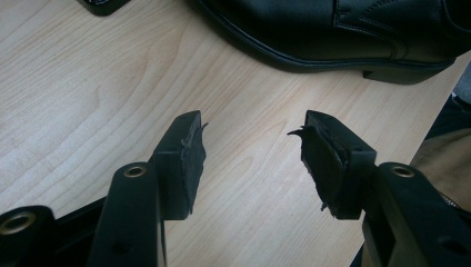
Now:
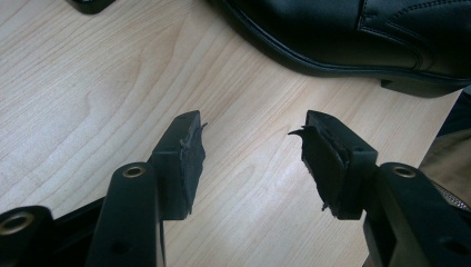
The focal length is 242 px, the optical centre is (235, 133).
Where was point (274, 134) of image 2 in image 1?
[272, 128]
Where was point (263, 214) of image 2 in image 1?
[260, 203]
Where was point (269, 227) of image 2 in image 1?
[266, 216]
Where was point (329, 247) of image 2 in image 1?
[323, 237]
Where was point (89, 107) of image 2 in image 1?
[99, 100]
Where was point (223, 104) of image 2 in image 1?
[224, 99]
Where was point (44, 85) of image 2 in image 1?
[59, 79]
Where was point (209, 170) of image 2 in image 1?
[209, 161]
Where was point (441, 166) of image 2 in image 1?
[434, 165]
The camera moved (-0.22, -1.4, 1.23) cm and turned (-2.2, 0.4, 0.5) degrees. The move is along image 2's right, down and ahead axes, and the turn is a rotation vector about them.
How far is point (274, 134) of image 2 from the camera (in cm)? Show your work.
In image 1: (272, 128)
Lens distortion: small
Corrected for the turn = (272, 128) rotated by (2.2, -0.4, -0.5) degrees = (270, 118)
Parallax in y = 118 - 134 = -16 px
Pixels from centre = 118 - 133 = -15 px
Depth = (focal length * move down - pixels from centre * move ahead) / parallax = (242 * (-1.4) - (-15) * 1.23) / (-16) = (-338.8 - (-18.45)) / (-16) = -320.35 / (-16) = 20.0 cm
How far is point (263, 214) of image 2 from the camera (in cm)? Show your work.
In image 1: (260, 203)
Lens distortion: small
Corrected for the turn = (260, 203) rotated by (2.2, -0.4, -0.5) degrees = (259, 193)
Parallax in y = 193 - 214 = -21 px
Pixels from centre = 193 - 133 = 60 px
Depth = (focal length * move down - pixels from centre * move ahead) / parallax = (242 * (-1.4) - 60 * 1.23) / (-21) = (-338.8 - 73.8) / (-21) = -412.6 / (-21) = 19.6 cm
